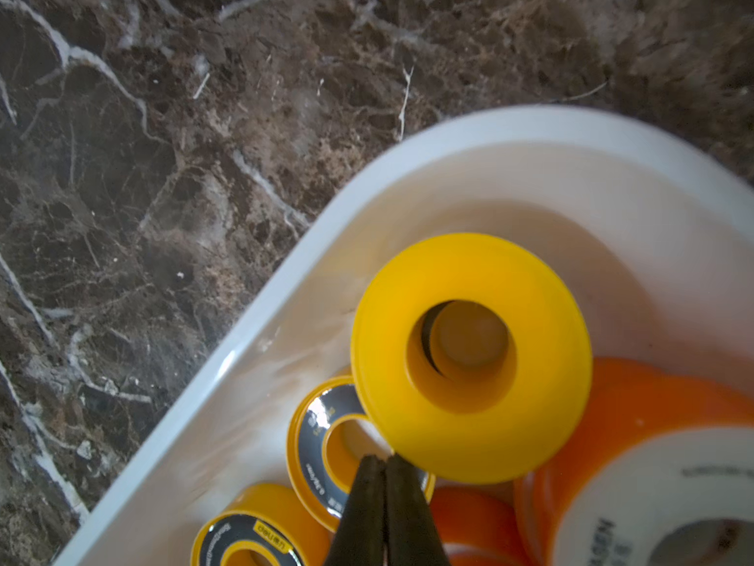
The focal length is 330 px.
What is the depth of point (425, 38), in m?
0.125
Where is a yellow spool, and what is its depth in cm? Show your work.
Pixel: (476, 424)
Opposite edges: (396, 256), (546, 458)
Apparent size = sqrt((546 - 396)^2 + (458 - 256)^2) = 252 px
Actual size: about 5.7 cm
Depth = focal length * actual size / apparent size = 330 * 5.7 / 252 = 7.5 cm
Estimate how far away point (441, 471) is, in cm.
8.3
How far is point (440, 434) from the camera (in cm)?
8.3
